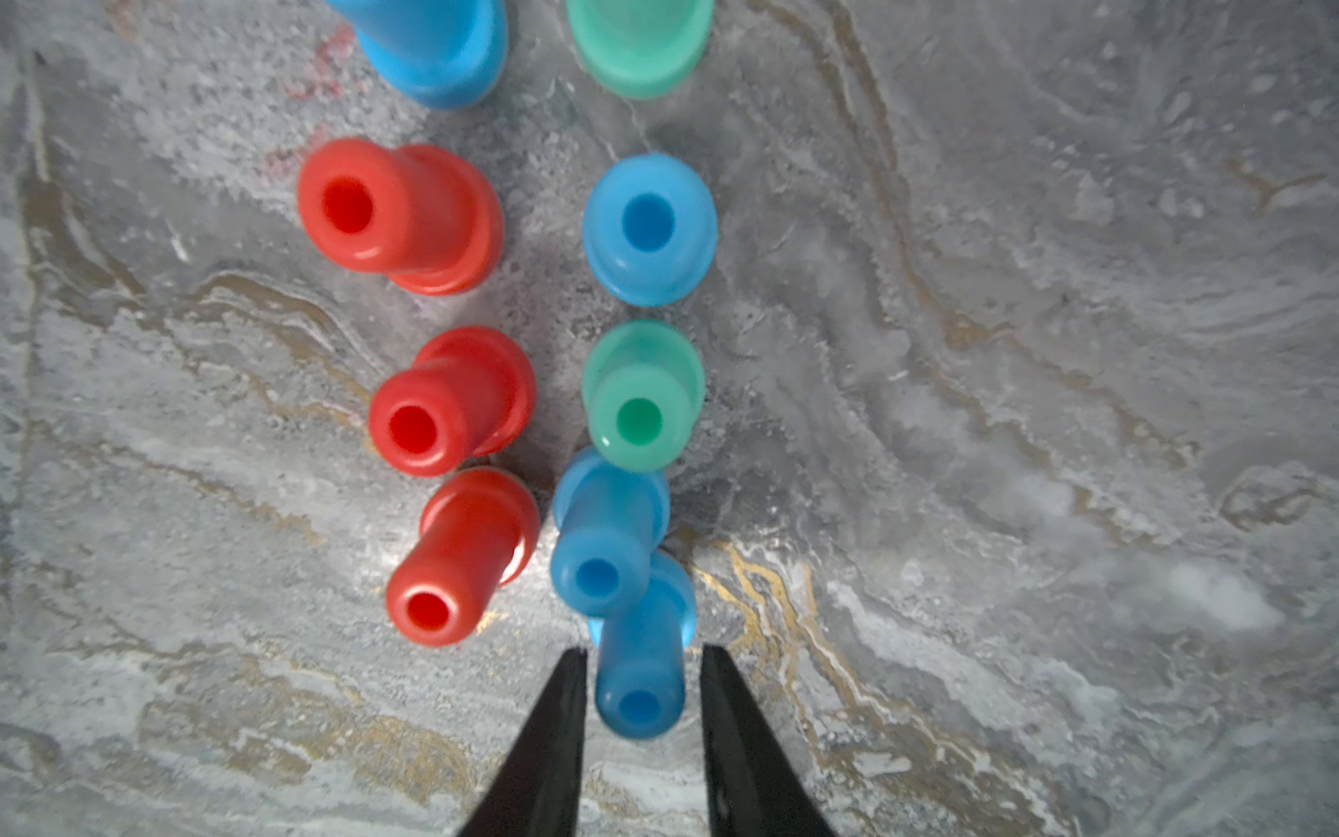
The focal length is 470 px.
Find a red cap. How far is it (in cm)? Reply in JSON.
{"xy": [402, 213], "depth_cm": 6.9}
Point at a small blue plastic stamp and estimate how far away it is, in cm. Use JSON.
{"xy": [644, 637], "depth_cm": 9.1}
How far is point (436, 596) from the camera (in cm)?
8.8
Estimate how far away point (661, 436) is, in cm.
7.7
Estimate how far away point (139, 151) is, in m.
0.100
